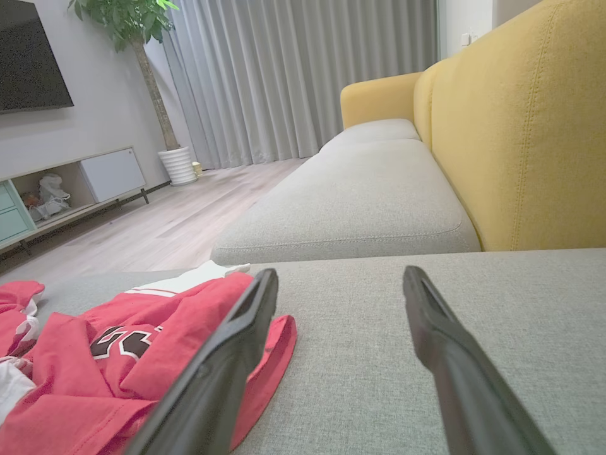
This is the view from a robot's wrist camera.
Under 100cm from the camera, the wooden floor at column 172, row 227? No.
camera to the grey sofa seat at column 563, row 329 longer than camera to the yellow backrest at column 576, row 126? No.
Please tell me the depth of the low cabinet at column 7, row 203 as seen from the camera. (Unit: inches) 76.3in.
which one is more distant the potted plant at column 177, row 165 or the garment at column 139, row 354 The potted plant.
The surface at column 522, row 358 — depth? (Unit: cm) 20.2cm.
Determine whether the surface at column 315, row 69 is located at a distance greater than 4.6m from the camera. No.
